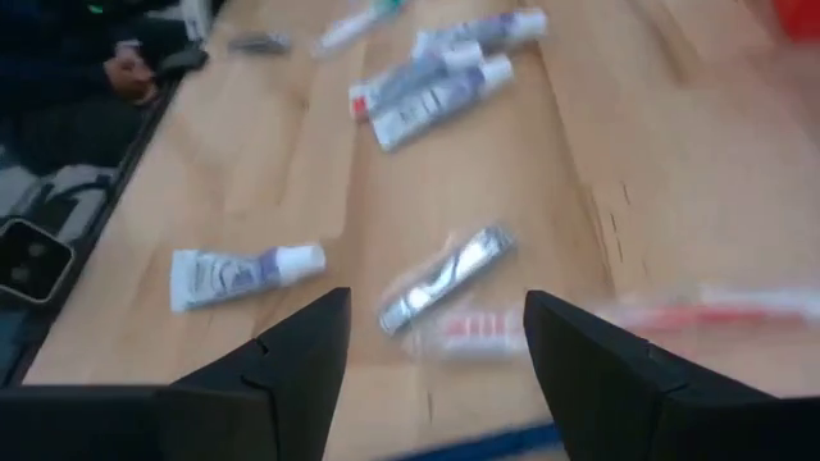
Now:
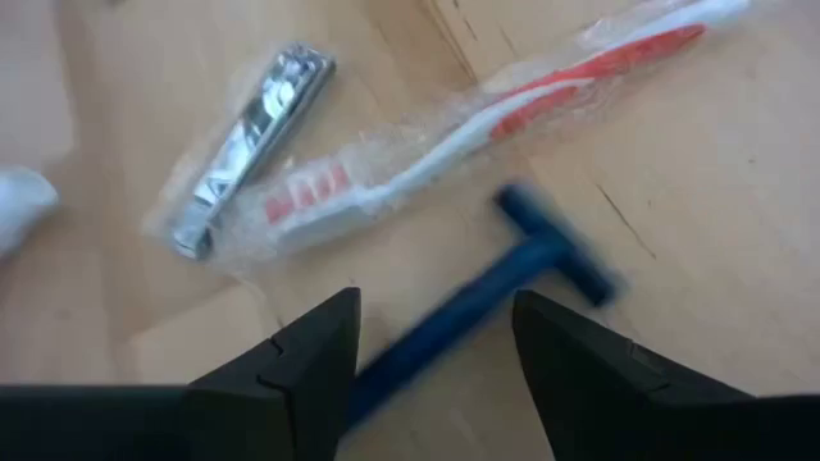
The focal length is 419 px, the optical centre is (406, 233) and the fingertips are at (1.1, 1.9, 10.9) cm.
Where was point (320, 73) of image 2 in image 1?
[506, 248]
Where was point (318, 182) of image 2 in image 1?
[485, 323]
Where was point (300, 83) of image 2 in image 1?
[492, 252]
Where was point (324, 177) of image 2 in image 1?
[490, 322]
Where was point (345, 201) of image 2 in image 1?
[497, 343]
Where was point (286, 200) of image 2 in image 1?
[462, 325]
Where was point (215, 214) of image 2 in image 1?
[416, 314]
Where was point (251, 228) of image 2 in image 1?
[434, 333]
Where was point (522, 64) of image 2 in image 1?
[652, 291]
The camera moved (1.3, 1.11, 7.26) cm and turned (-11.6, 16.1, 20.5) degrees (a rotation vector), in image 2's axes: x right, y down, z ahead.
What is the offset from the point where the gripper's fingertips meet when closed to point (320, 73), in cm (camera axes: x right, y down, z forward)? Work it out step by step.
Match in image 1: (506, 248)
Lens distortion: small
Corrected for the turn = (506, 248) rotated by (11.6, -16.1, -20.5) degrees = (373, 149)
Shift in y = 149 - 73 = 76 px
Pixels from centre = 149 - 233 = -84 px
Depth = (focal length * move down - pixels from centre * move ahead) / shift = (419 * 1.11 - (-84) * 7.26) / 76 = (465.09 - (-609.84)) / 76 = 1074.93 / 76 = 14.1 cm
Right of the camera = (x - centre x) * depth / focal length = (320 - 406) * 14.1 / 419 = -2.9 cm
Down from the camera = (y - centre y) * depth / focal length = (73 - 233) * 14.1 / 419 = -5.4 cm
Offset = (right, down, depth) - fingertips = (-2.9, -5.4, 14.1) - (1.1, 1.9, 10.9) = (-4.0, -7.3, 3.2) cm
Between the fingers? no
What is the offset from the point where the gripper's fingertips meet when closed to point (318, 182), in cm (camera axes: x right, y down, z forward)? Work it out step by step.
Match in image 1: (485, 323)
Lens distortion: small
Corrected for the turn = (485, 323) rotated by (11.6, -16.1, -20.5) degrees = (379, 226)
Shift in x = 379 - 318 = 61 px
Pixels from centre = 379 - 406 = -27 px
Depth = (focal length * move right - pixels from centre * move ahead) / shift = (419 * 1.3 - (-27) * 7.26) / 61 = (544.7 - (-196.02)) / 61 = 740.72 / 61 = 12.1 cm
Right of the camera = (x - centre x) * depth / focal length = (318 - 406) * 12.1 / 419 = -2.5 cm
Down from the camera = (y - centre y) * depth / focal length = (182 - 233) * 12.1 / 419 = -1.5 cm
Offset = (right, down, depth) - fingertips = (-2.5, -1.5, 12.1) - (1.1, 1.9, 10.9) = (-3.6, -3.4, 1.2) cm
Between the fingers? no
